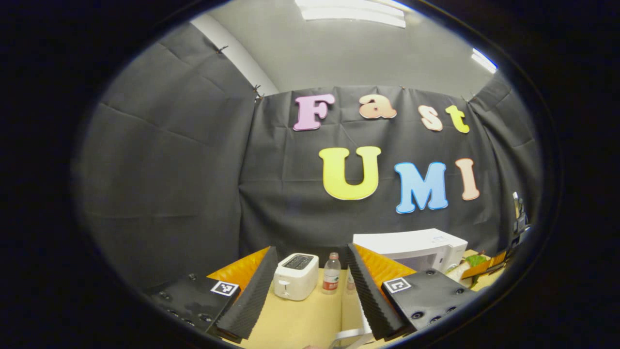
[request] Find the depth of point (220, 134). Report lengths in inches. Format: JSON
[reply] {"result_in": 30.2}
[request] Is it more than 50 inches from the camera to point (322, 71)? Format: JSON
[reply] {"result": true}
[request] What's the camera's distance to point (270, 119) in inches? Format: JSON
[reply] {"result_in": 42.0}
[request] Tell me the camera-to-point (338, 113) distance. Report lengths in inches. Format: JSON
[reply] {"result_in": 39.4}
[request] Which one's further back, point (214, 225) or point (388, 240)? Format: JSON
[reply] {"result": "point (214, 225)"}
